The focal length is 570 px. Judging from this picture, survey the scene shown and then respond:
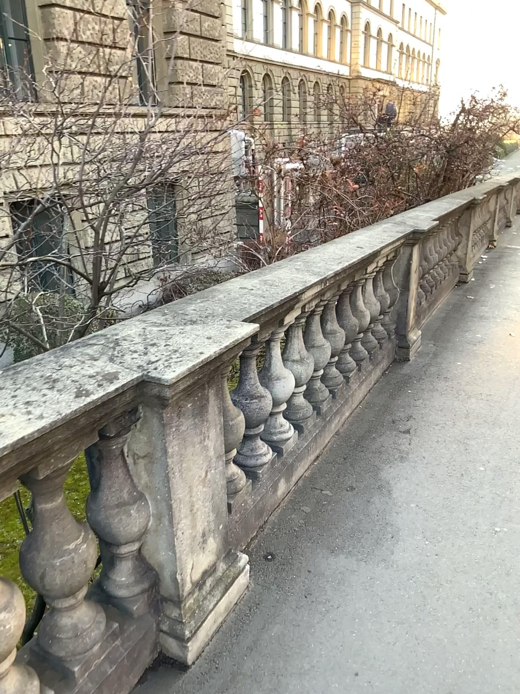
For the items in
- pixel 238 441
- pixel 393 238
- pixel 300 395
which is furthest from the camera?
pixel 393 238

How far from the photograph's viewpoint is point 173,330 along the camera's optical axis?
5.78 ft

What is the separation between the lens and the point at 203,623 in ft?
6.32

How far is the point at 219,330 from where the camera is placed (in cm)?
178

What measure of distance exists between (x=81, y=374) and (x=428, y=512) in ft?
6.12

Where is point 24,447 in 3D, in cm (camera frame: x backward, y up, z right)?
(-120, -22, -49)

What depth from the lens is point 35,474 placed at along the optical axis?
4.40 feet

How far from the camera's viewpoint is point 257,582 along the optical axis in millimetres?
2215

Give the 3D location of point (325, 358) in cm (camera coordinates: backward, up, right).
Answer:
(-318, -10, 37)

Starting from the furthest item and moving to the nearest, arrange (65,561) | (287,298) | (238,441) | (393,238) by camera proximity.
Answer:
(393,238) → (238,441) → (287,298) → (65,561)

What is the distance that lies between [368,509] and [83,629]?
1459 mm

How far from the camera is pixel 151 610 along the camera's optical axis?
183 centimetres

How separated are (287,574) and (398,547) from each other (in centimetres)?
50

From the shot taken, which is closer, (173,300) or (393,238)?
(173,300)

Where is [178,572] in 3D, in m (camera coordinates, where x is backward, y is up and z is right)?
(-1.84, -0.74, -0.26)

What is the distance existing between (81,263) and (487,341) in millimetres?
3765

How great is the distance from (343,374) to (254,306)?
1.59 m

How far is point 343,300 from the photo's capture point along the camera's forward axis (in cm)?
341

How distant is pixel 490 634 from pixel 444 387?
2.21 m

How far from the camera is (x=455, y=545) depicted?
7.98 feet

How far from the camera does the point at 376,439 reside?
3322mm

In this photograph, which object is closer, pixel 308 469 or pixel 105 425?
pixel 105 425

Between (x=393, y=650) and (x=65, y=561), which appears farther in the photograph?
(x=393, y=650)
